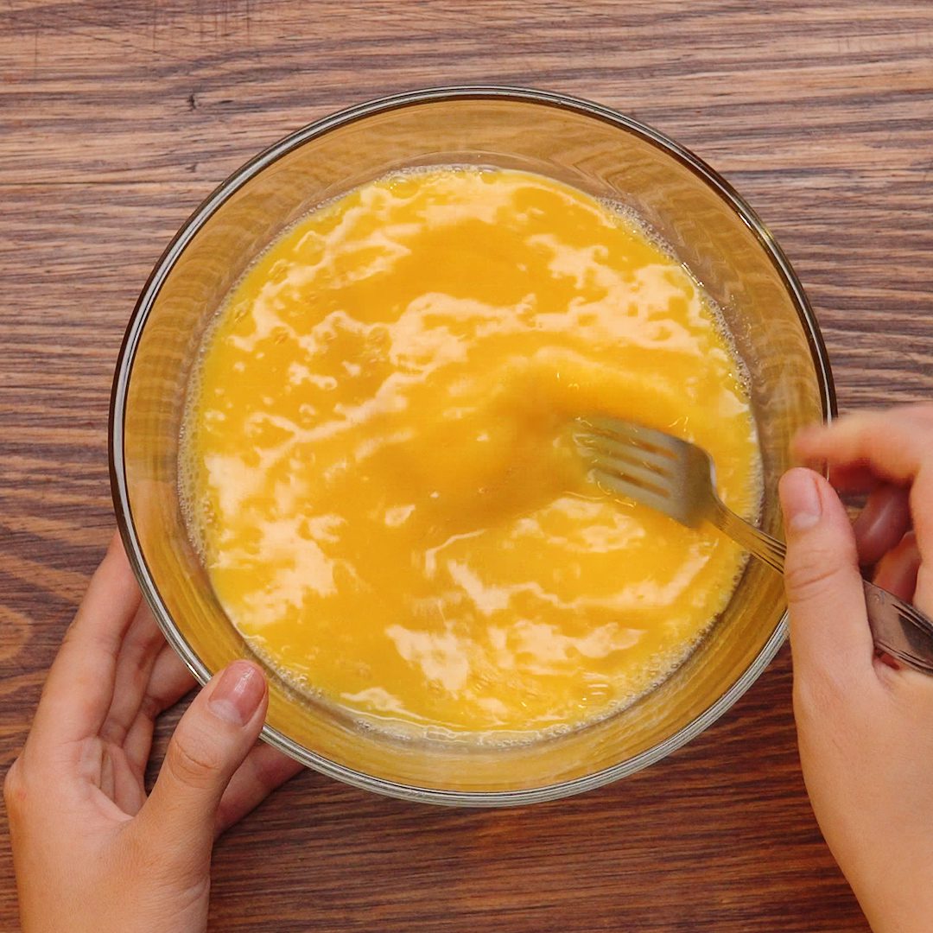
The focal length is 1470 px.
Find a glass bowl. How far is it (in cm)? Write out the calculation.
Location: (497, 142)
Opposite edges: (401, 792), (519, 92)
Apparent size = √((519 - 401)² + (792 - 92)²) = 710 px
True size ≈ 21.1 cm
Distance from the camera = focal length × true size / apparent size = 1470 × 21.1 / 710 = 43.7 cm
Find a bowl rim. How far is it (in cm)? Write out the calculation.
Location: (243, 180)
Opposite edges: (416, 796), (466, 85)
Apparent size = √((466 - 416)² + (796 - 85)²) = 713 px
True size ≈ 20.1 cm
Distance from the camera = focal length × true size / apparent size = 1470 × 20.1 / 713 = 41.4 cm
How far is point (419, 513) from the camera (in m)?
0.436
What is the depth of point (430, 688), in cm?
43.8
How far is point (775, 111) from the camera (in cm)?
46.7
